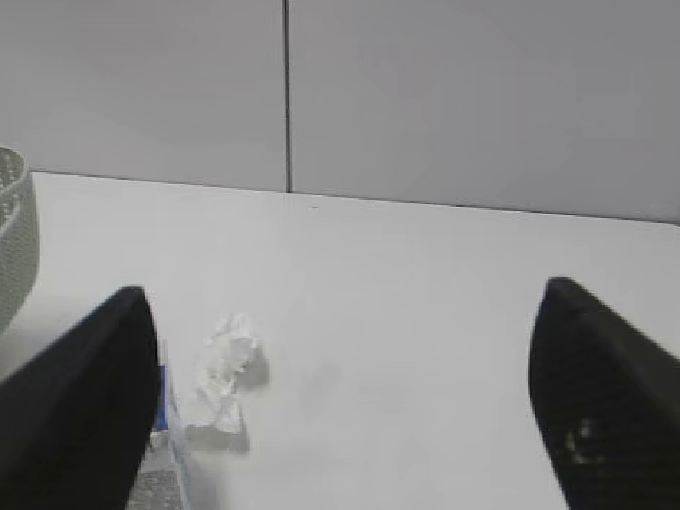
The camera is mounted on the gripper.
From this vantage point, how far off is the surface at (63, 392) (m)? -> 0.088 metres.
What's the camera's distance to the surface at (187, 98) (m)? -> 0.599 metres.
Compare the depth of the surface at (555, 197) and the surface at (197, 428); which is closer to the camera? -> The surface at (197, 428).
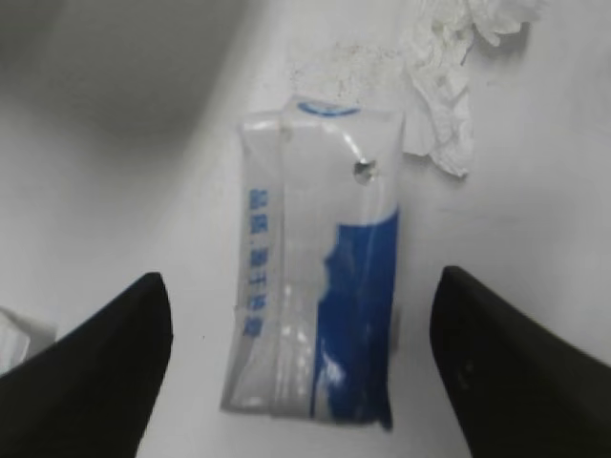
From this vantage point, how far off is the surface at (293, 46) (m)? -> 0.186 metres.
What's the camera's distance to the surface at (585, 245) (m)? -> 0.179 metres.
